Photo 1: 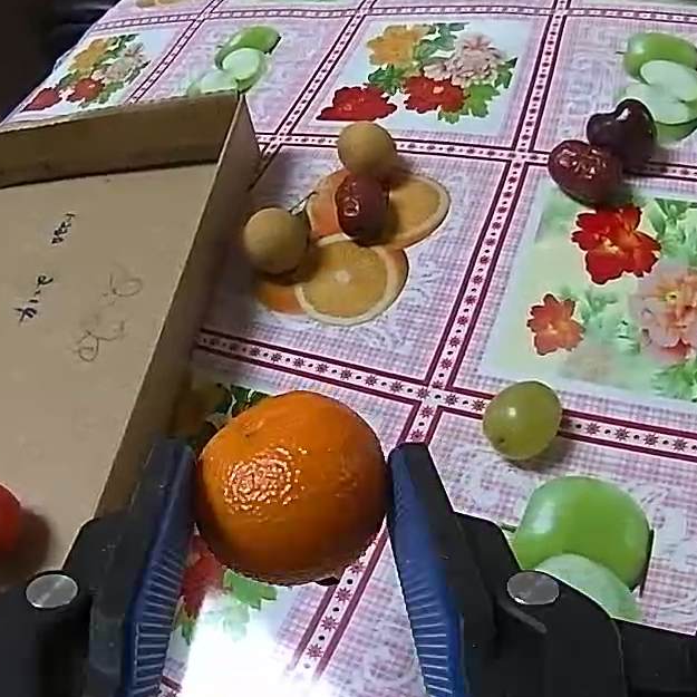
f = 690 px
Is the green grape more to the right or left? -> Right.
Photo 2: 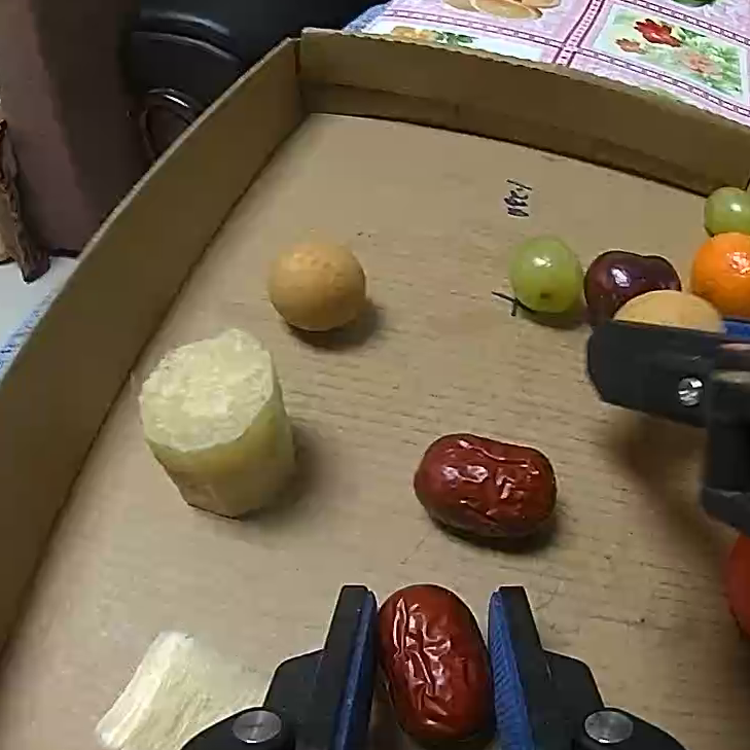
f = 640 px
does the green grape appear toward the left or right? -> Right.
